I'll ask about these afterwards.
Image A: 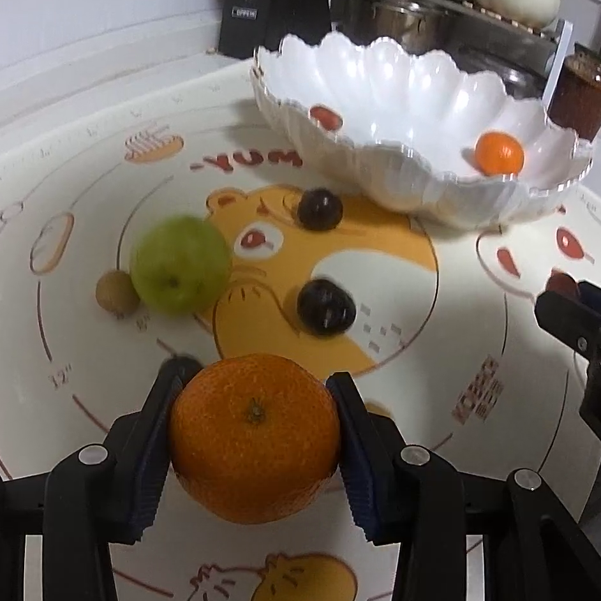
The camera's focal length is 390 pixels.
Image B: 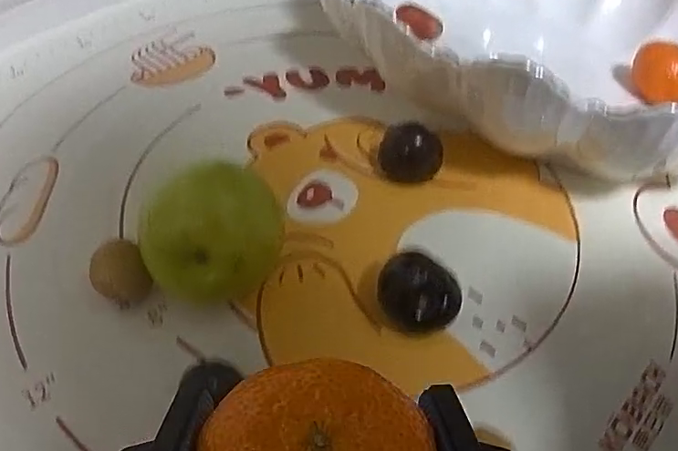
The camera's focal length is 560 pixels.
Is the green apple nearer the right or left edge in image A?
Left

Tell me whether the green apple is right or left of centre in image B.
Left

